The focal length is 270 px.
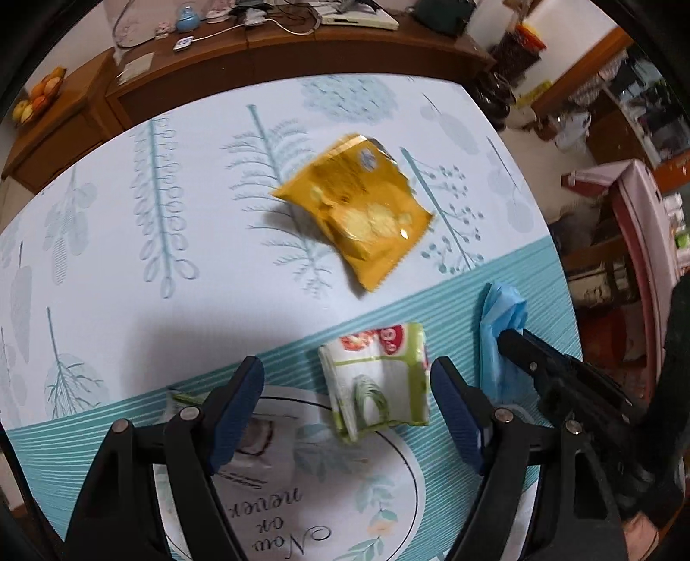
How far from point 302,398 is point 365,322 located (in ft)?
0.181

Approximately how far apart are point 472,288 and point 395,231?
72mm

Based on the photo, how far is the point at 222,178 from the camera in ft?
0.481

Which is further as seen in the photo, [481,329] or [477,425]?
[481,329]

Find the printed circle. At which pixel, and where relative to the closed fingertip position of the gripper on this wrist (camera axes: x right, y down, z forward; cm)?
[406,483], offset (4.1, 9.1, 0.7)

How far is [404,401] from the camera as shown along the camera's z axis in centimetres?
13.0

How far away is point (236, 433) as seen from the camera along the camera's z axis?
7.7 cm

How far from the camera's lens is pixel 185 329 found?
0.129 metres

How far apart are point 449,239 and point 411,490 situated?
0.574ft

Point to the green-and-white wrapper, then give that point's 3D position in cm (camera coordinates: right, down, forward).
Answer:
(380, 380), at (1.9, 4.7, 13.7)

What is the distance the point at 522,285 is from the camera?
7.13 inches

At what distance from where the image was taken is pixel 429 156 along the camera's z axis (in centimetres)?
18.2

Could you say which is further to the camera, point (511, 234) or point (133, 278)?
point (511, 234)

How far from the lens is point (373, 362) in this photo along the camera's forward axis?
0.453 ft

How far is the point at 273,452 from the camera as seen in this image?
126 millimetres

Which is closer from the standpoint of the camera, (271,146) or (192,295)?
(192,295)

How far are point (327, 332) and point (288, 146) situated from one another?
0.413ft

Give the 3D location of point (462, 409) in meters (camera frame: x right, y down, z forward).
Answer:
(0.039, 0.039, 0.076)

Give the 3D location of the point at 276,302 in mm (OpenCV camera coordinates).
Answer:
(-37, 6, 142)
